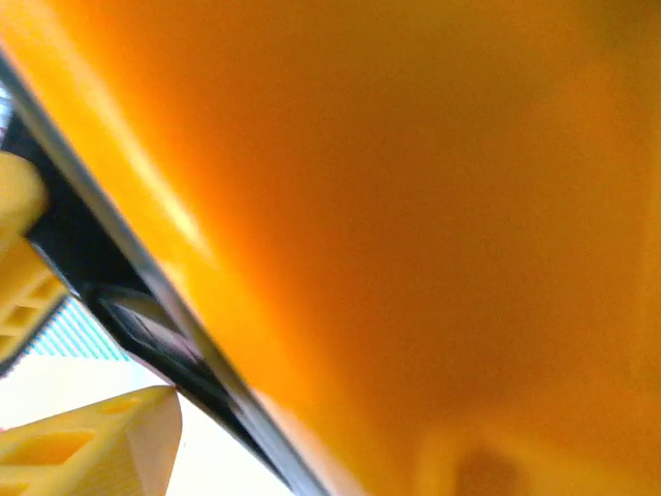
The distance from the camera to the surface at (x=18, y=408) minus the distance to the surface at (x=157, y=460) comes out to 38 centimeters.
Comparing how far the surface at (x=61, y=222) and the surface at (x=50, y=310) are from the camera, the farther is the surface at (x=50, y=310).
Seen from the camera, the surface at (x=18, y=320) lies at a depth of 13 centimeters.
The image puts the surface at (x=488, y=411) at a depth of 7 centimeters.
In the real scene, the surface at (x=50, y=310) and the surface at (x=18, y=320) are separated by 1 centimeter, point to point.
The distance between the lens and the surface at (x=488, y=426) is 7 centimeters.
